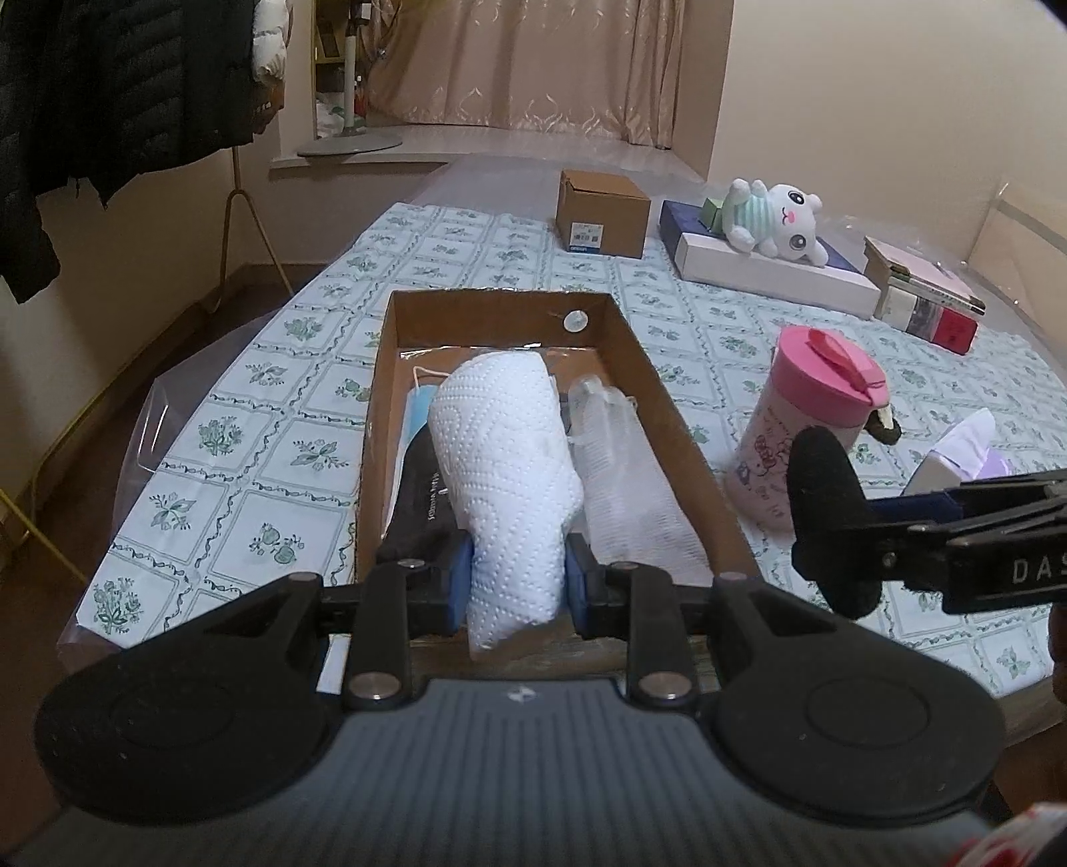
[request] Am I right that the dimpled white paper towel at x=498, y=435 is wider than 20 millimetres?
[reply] Yes.
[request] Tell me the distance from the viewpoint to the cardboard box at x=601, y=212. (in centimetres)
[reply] Maybe 70.1 centimetres.
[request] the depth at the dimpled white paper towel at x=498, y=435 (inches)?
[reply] The depth is 6.6 inches.
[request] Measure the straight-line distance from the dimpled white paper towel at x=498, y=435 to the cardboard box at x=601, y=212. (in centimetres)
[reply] Around 63.7 centimetres, point to point.
